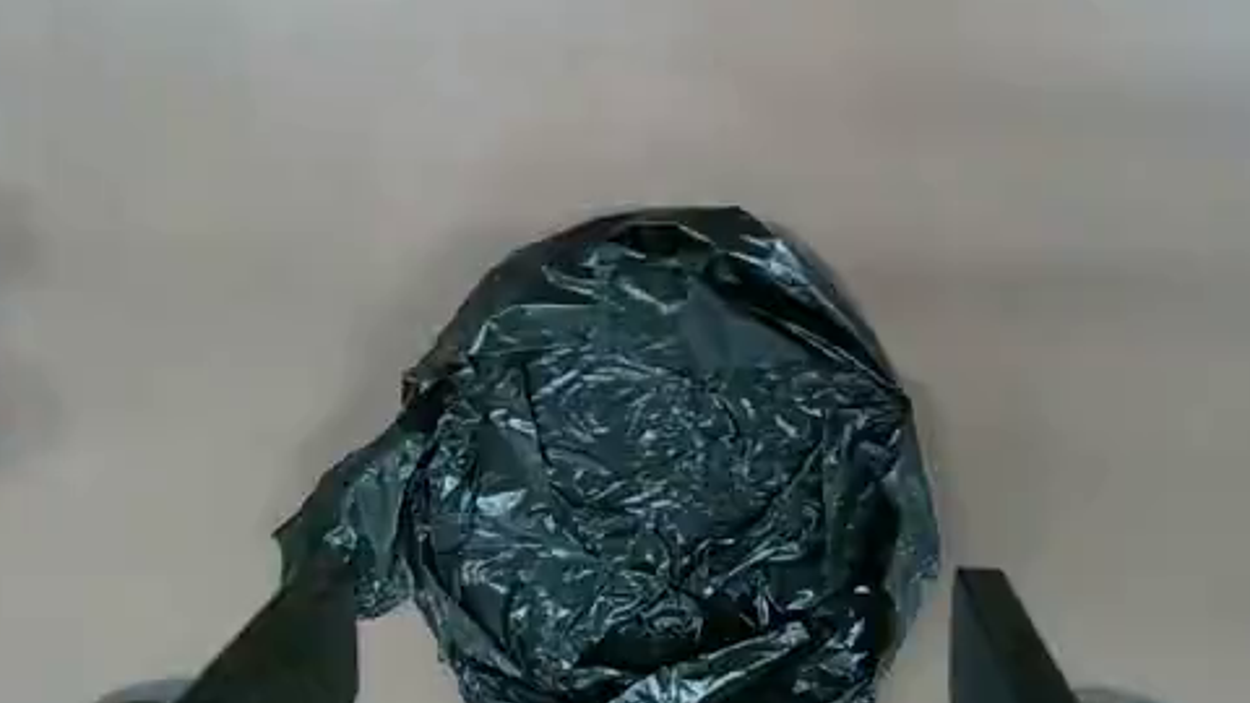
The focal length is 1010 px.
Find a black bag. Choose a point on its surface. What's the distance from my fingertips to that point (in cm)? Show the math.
Where the fingertips would meet: pixel (659, 584), depth ≈ 15.6 cm
Black bag: pixel (641, 496), depth ≈ 61.5 cm
Forward = object depth - fingertip depth = 61.5 - 15.6 = 45.9 cm
Right of the fingertips ≈ -3.5 cm
Down from the fingertips ≈ 9.5 cm
Total distance = sqrt(forward^2 + right^2 + down^2) = sqrt(45.9^2 + (-3.5)^2 + 9.5^2) = 47.0 cm
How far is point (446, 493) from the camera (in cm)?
60.9
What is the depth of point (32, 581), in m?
0.646
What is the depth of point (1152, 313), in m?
0.590
